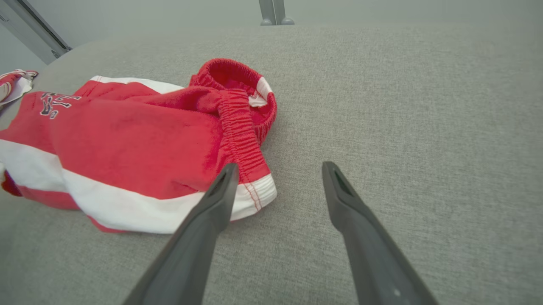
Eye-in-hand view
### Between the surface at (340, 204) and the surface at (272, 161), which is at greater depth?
The surface at (272, 161).

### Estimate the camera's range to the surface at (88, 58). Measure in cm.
39.8cm.

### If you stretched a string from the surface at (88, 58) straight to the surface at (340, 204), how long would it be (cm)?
54.3cm.

